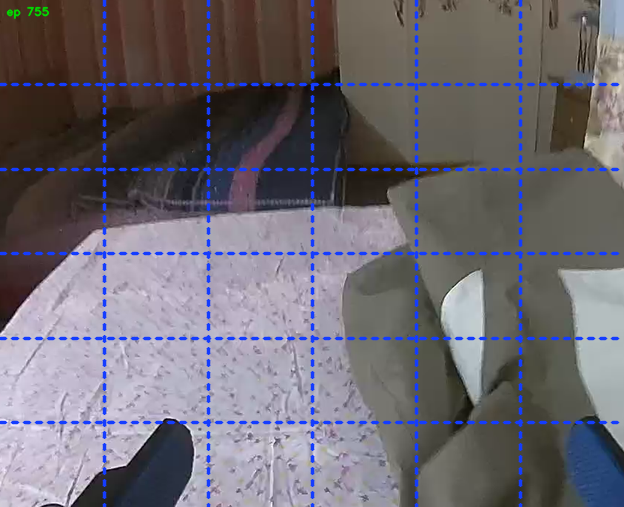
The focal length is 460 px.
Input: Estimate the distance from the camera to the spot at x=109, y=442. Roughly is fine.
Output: around 28 centimetres
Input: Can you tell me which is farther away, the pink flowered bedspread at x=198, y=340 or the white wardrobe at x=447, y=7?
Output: the white wardrobe
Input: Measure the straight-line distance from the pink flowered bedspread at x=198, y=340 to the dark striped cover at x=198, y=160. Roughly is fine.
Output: around 122 centimetres
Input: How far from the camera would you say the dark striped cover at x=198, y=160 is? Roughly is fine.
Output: around 150 centimetres
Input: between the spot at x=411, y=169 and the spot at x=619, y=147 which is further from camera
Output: the spot at x=411, y=169
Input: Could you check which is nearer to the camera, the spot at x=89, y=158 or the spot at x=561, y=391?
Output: the spot at x=561, y=391
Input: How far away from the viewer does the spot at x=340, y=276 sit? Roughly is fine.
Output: around 44 centimetres
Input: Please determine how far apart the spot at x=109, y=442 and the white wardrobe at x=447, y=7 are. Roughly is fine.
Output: around 259 centimetres
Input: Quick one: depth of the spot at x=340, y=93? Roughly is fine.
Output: around 248 centimetres
